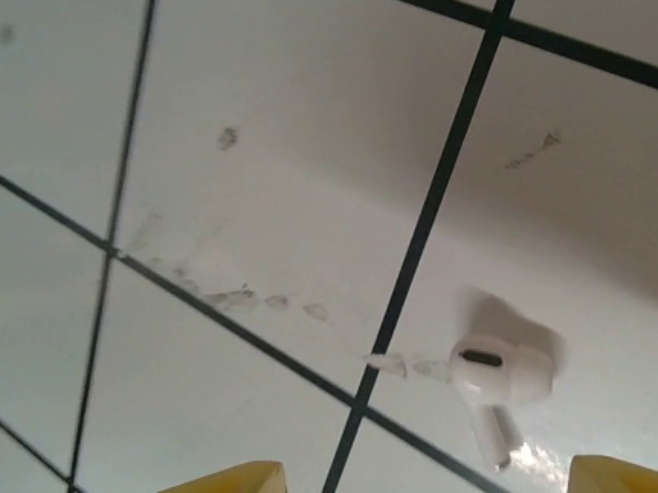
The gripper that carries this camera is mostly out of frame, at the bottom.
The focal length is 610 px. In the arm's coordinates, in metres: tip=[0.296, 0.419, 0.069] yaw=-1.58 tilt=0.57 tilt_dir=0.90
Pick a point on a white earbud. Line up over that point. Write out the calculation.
White earbud: pixel (496, 374)
Where the gripper would land: (510, 404)
Error right in the image ≈ -0.002 m
Error up in the image ≈ 0.007 m
Image right, in the arm's axes = (cos(yaw), sin(yaw)) = (cos(-1.58), sin(-1.58)) = (-0.009, -1.000)
Image up, in the arm's axes = (-sin(yaw), cos(yaw)) = (1.000, -0.009)
Move = error right × image right + error up × image up = -0.002 × (-0.009, -1.000) + 0.007 × (1.000, -0.009) = (0.007, 0.002) m
Goal = tip + move = (0.296, 0.419) + (0.007, 0.002) = (0.303, 0.421) m
Distance to move = √(0.007² + 0.002²) = 0.007 m
Already lined up (within 0.02 m)? 0.007 < 0.02, so yes
